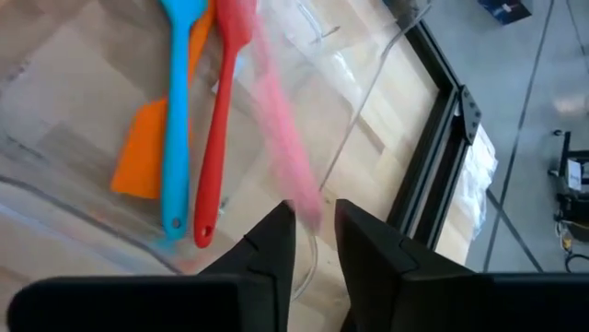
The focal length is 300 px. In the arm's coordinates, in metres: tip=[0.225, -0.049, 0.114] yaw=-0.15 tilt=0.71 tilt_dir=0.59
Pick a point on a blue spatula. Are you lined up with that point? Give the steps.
Blue spatula: at (175, 110)
Going straight down, the gripper lands at: (214, 205)
Error right in the image ~ -0.034 m
Error up in the image ~ 0.059 m
Image right, in the arm's axes = (cos(yaw), sin(yaw)) = (cos(-0.15), sin(-0.15)) = (0.989, -0.149)
Image up, in the arm's axes = (-sin(yaw), cos(yaw)) = (0.149, 0.989)
Move = error right * image right + error up * image up = -0.034 * (0.989, -0.149) + 0.059 * (0.149, 0.989) = (-0.025, 0.063) m
Target = tip + move = (0.225, -0.049) + (-0.025, 0.063) = (0.200, 0.014) m
Distance to move = sqrt((-0.025)**2 + 0.063**2) = 0.068 m
Lined up (within 0.02 m)? 0.068 >= 0.02, so no
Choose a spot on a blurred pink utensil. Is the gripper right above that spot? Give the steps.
Blurred pink utensil: at (271, 110)
Going straight down, the gripper lands at: (214, 205)
Error right in the image ~ 0.047 m
Error up in the image ~ 0.077 m
Image right, in the arm's axes = (cos(yaw), sin(yaw)) = (cos(-0.15), sin(-0.15)) = (0.989, -0.149)
Image up, in the arm's axes = (-sin(yaw), cos(yaw)) = (0.149, 0.989)
Move = error right * image right + error up * image up = 0.047 * (0.989, -0.149) + 0.077 * (0.149, 0.989) = (0.058, 0.069) m
Target = tip + move = (0.225, -0.049) + (0.058, 0.069) = (0.283, 0.020) m
Distance to move = sqrt(0.058**2 + 0.069**2) = 0.090 m
Lined up (within 0.02 m)? 0.090 >= 0.02, so no
